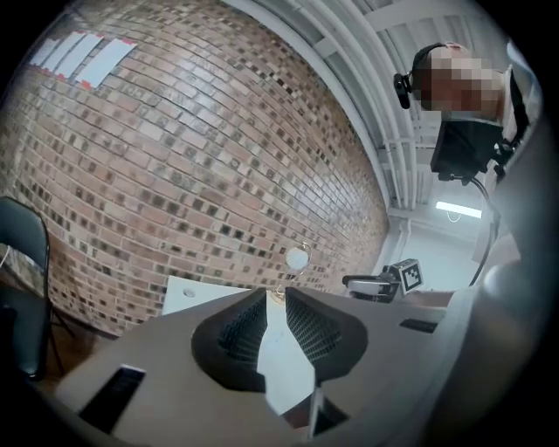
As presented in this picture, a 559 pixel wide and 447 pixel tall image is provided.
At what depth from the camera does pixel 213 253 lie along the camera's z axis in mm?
628

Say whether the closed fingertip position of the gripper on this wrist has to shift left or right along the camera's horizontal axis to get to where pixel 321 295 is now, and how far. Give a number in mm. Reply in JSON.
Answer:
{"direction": "right", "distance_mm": 25}

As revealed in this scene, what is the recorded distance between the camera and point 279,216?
797 millimetres

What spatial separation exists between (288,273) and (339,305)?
3.179 ft

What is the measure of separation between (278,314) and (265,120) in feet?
3.498

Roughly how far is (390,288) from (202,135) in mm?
833

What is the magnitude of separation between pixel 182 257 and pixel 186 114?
0.659 meters

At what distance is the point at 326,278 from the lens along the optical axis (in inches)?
52.41

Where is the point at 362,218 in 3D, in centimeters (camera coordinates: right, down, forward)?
(111.4, -2.5, 152.6)

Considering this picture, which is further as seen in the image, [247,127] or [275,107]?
[275,107]

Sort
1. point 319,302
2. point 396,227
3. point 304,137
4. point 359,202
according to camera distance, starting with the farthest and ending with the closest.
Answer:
point 396,227 → point 359,202 → point 304,137 → point 319,302

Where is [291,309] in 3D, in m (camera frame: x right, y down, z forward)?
(0.013, 0.078, 0.102)

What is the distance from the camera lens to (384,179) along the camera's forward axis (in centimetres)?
189.2

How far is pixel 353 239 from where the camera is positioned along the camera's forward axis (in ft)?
4.903

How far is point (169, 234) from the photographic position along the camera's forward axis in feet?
1.629

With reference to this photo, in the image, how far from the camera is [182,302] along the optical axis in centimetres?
39.3

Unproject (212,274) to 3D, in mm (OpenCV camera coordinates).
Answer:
(-344, 295, 647)

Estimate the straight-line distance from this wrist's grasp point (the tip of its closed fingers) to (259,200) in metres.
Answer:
0.620

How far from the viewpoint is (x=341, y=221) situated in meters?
1.216

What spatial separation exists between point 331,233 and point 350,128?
1.064m

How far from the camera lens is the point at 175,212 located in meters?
0.495

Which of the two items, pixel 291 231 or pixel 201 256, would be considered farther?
pixel 291 231

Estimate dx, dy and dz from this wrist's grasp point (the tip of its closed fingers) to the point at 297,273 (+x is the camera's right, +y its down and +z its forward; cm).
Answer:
(16.8, 38.3, 91.6)

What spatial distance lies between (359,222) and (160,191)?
187.3 centimetres

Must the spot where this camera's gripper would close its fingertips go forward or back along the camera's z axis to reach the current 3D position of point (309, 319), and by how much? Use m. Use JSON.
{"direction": "back", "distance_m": 0.032}

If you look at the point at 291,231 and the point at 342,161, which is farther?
the point at 342,161

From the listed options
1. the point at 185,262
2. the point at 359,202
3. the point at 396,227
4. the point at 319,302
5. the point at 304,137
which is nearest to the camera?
the point at 319,302
